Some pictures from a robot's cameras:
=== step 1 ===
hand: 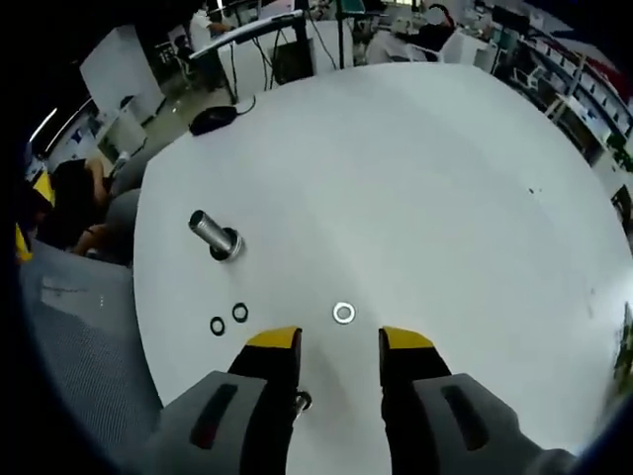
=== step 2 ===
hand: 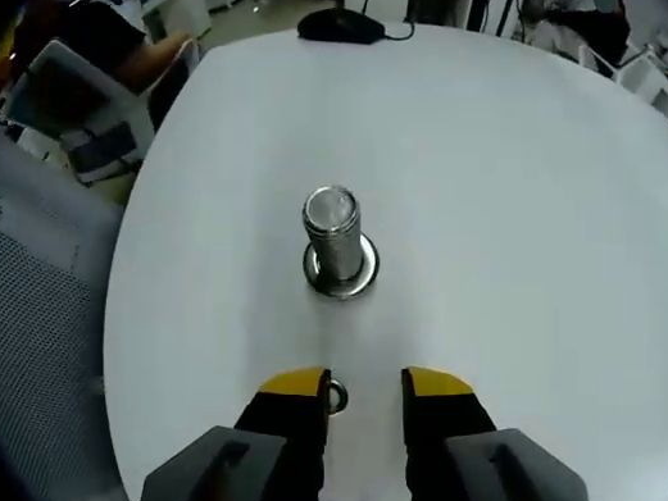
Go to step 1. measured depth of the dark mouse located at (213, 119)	12 inches.
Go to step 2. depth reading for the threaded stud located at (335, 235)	3 inches.
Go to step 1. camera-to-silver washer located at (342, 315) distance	7 inches.
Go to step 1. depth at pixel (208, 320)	7 inches.
